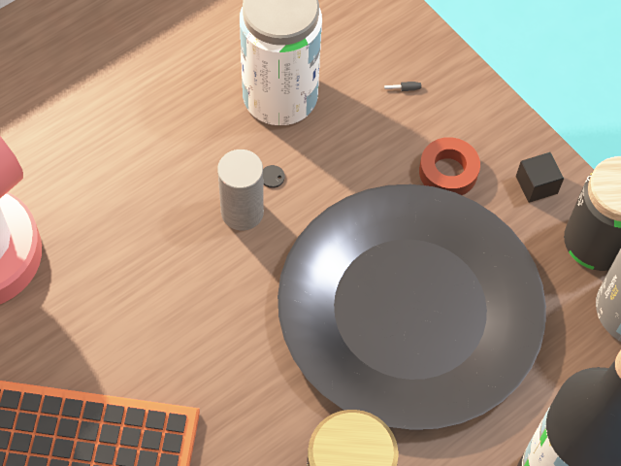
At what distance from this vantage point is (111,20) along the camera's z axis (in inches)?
53.71

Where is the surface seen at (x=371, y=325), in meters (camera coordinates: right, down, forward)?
(0.057, 0.088, 1.203)

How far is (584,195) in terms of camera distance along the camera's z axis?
1.169 metres

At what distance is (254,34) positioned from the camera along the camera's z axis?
1.185m

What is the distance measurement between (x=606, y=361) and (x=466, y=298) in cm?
14.4

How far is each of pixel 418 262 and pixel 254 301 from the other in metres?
0.164

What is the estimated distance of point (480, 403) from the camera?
1157 millimetres

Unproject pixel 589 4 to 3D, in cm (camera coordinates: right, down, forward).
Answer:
(50.0, -40.9, 227.8)

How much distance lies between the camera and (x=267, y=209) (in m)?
1.263

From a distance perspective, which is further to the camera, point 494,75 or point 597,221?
point 494,75

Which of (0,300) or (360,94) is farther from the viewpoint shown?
(360,94)

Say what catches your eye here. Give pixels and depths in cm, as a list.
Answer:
- cylinder (241, 189): 117.8 cm
- jar (280, 58): 119.8 cm

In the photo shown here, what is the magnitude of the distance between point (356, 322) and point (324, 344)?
40 millimetres

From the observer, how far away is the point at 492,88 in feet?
4.384

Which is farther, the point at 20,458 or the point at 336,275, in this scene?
the point at 336,275

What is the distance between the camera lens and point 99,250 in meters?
1.237

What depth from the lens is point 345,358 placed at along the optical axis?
118.4 cm

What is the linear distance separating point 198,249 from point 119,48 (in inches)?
10.07
